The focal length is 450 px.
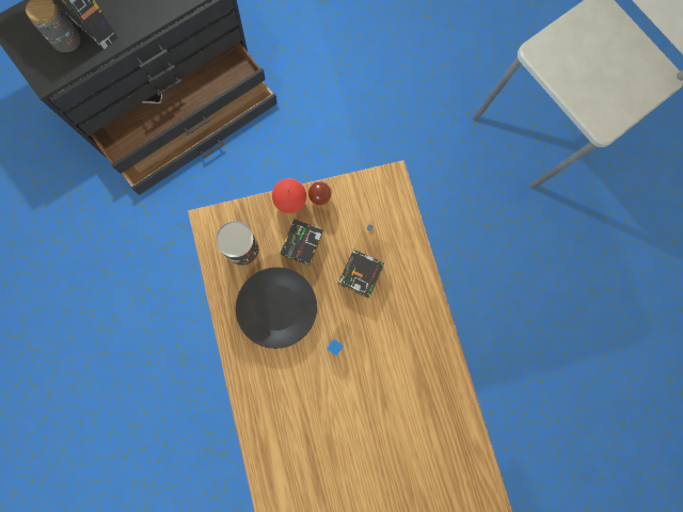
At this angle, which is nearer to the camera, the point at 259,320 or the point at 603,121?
the point at 259,320

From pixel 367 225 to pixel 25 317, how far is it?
1.418 m

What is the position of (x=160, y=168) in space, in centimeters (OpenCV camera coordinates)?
(-69.3, -33.7, 171.9)

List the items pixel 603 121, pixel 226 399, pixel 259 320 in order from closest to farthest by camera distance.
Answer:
1. pixel 259 320
2. pixel 603 121
3. pixel 226 399

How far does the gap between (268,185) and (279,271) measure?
2.991 ft

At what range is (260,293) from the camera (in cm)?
98.9

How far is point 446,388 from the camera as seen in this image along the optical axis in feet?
3.229

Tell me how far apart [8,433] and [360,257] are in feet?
4.922

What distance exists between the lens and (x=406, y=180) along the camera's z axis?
41.92 inches

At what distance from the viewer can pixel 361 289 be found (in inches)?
38.62

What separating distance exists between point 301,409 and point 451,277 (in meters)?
1.031

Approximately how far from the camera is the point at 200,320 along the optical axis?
170.9 cm

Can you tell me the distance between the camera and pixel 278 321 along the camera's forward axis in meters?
0.981

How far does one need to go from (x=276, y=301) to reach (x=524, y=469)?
1.300 metres

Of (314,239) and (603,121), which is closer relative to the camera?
(314,239)

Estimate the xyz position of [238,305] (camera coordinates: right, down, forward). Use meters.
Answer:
(-0.221, 0.107, 0.965)

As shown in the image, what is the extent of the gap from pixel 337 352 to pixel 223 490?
0.999m

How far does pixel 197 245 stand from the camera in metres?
1.002

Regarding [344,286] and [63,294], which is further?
[63,294]

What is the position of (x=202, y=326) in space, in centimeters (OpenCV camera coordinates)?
(-52.9, 27.0, 170.5)

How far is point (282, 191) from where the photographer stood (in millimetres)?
967

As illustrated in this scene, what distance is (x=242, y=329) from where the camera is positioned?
37.62 inches

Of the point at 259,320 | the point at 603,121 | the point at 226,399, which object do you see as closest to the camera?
the point at 259,320
